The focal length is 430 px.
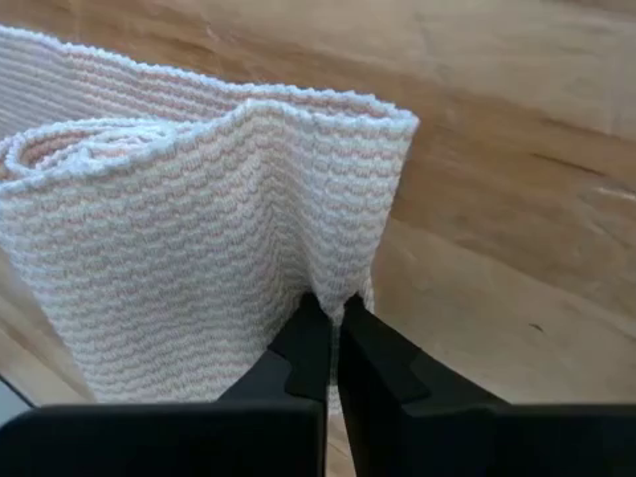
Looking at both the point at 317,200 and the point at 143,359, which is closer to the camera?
the point at 317,200

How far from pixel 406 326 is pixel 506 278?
0.027 meters

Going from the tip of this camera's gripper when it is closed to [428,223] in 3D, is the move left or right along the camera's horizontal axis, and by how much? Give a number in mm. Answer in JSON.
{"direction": "right", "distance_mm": 18}

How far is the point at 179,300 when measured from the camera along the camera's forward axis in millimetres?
102

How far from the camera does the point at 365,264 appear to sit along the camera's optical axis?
0.304ft

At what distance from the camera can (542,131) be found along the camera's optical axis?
0.229 feet

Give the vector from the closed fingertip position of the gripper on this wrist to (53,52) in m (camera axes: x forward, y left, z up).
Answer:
(0.003, 0.077, 0.070)

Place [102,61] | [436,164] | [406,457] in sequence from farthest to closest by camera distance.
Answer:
[102,61]
[436,164]
[406,457]

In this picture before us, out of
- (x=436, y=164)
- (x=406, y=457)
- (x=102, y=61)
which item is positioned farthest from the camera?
(x=102, y=61)

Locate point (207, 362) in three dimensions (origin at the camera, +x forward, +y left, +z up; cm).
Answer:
(11.3, 3.0, -3.3)

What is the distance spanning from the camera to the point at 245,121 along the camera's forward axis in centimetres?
8.3

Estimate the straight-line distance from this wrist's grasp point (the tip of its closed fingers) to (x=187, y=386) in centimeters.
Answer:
4.7

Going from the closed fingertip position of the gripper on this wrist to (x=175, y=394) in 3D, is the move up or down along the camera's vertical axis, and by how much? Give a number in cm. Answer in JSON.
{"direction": "down", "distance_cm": 2.5}

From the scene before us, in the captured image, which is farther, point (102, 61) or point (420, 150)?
point (102, 61)

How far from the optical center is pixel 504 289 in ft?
0.281

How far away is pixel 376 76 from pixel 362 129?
1.1 cm

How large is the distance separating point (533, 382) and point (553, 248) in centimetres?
3.2

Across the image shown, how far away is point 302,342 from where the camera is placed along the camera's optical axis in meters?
0.078

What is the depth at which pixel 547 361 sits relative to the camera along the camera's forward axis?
8.8cm

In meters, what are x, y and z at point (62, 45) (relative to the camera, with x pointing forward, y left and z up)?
(0.111, 0.069, 0.052)

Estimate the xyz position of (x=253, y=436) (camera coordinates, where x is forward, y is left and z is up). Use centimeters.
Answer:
(3.5, 0.5, -1.6)

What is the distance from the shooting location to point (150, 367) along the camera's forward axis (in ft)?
0.368

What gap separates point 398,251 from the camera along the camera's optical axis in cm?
9.3

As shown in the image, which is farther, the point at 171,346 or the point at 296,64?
the point at 171,346

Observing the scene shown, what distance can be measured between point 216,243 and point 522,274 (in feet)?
0.204
